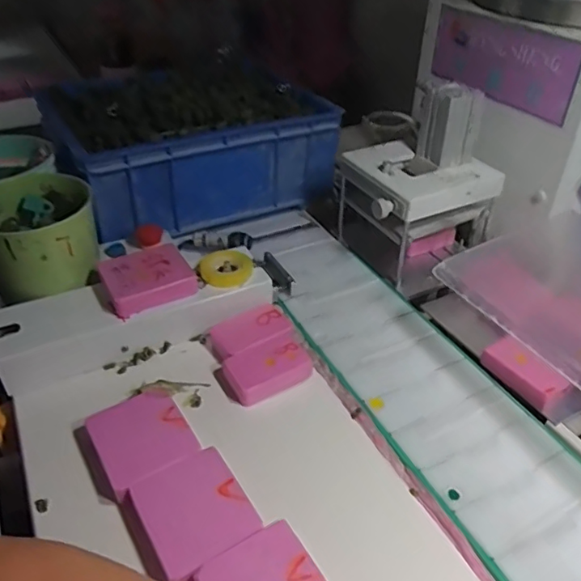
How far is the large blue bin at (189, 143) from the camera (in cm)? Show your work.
Opposite edges: (56, 164), (340, 131)
Real size: about 38.7 cm
Size in pixels = sqrt((340 - 56)^2 + (164 - 131)^2) = 286 px
Focal length: about 550 px
Depth = focal length * real size / size in pixels = 550 * 38.7 / 286 = 74.4 cm
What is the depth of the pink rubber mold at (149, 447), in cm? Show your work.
Opposite edges: (99, 462), (180, 412)
Real size: about 7.5 cm
Size in pixels = sqrt((180 - 99)^2 + (462 - 412)^2) = 95 px
Depth = focal length * real size / size in pixels = 550 * 7.5 / 95 = 43.4 cm
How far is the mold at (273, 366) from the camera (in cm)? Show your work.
Opposite edges: (229, 386), (305, 351)
Real size: about 7.6 cm
Size in pixels = sqrt((305 - 229)^2 + (386 - 351)^2) = 84 px
Depth = focal length * real size / size in pixels = 550 * 7.6 / 84 = 49.8 cm
